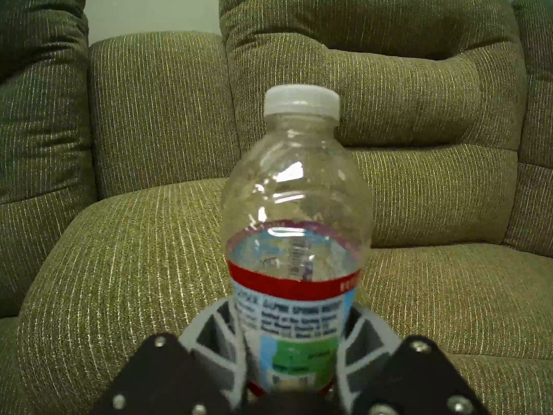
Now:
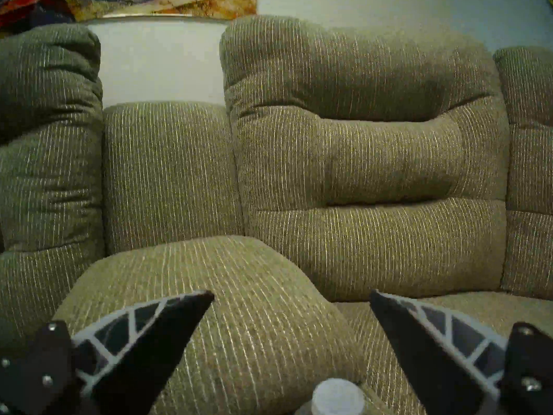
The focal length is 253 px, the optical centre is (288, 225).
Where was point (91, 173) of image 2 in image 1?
[78, 112]
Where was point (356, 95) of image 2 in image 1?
[368, 25]
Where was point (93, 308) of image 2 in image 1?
[82, 254]
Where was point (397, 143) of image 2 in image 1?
[411, 80]
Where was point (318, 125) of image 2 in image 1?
[325, 55]
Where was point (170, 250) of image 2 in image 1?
[164, 192]
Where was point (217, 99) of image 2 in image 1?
[213, 29]
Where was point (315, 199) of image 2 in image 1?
hidden
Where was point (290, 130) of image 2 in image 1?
[294, 59]
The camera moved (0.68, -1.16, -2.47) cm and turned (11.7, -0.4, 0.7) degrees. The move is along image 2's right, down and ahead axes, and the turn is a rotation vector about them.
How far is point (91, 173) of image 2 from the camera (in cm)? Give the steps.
Same point in image 1: (78, 112)
Lens distortion: too large to triangulate
Depth ≈ 43.7 cm
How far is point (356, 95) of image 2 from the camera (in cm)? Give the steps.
Same point in image 1: (368, 25)
Lens distortion: too large to triangulate
Depth ≈ 54.8 cm
